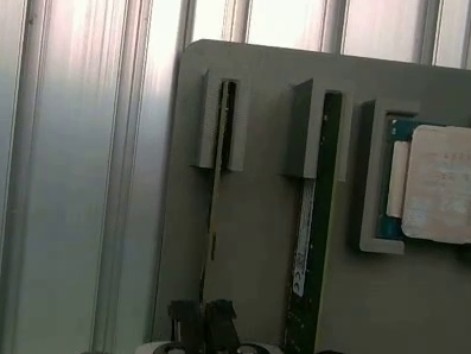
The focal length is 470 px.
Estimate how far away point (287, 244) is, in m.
0.18
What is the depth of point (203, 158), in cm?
16.3
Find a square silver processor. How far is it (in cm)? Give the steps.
Location: (460, 168)
Endpoints: (451, 243), (462, 128)
Apparent size = sqrt((462 - 451)^2 + (243 - 128)^2) = 116 px
Real size ≈ 4.3 cm
Depth = focal length * real size / apparent size = 470 * 4.3 / 116 = 17.4 cm
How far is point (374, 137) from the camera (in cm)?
17.4
